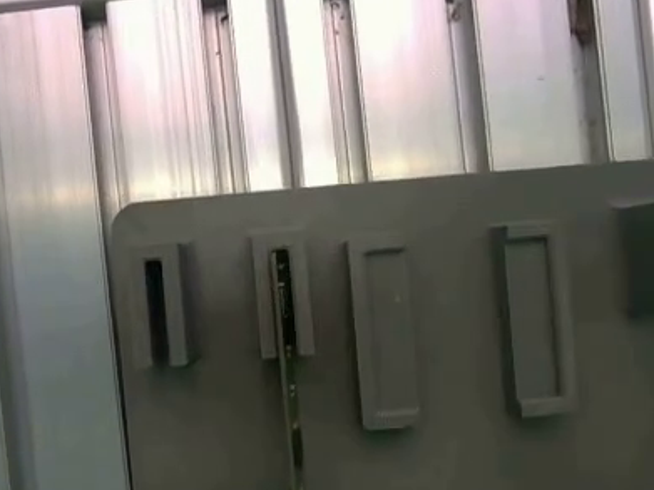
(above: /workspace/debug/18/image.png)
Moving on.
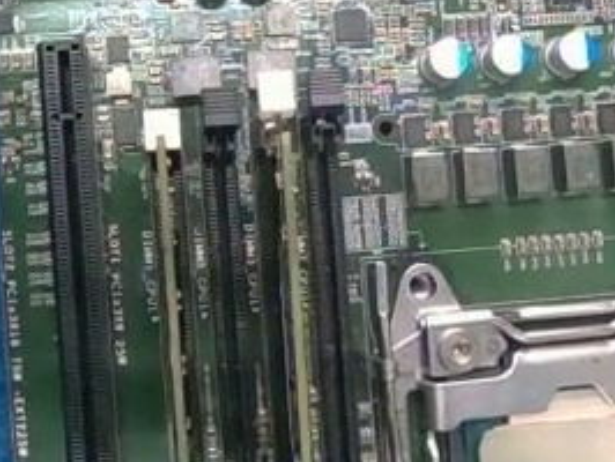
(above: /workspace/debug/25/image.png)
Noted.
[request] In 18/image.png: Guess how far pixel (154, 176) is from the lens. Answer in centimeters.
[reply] ~21 cm
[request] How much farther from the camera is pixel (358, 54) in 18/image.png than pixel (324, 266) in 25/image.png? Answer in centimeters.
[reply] 4 cm
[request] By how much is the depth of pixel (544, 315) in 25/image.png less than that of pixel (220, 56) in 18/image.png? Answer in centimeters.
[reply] 3 cm
